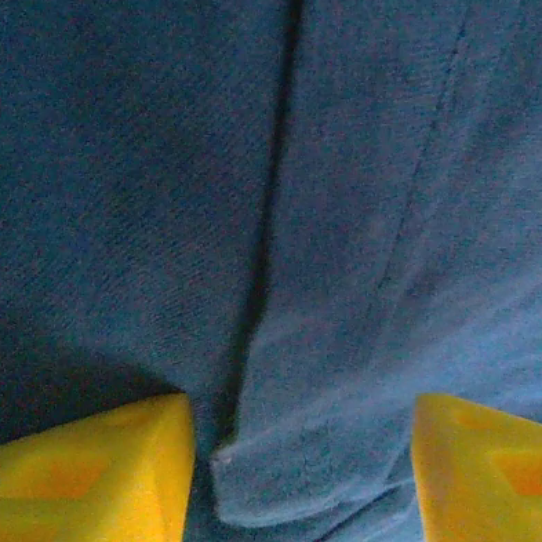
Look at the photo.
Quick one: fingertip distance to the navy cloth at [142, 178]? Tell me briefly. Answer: Around 5.3 cm, I'd say.
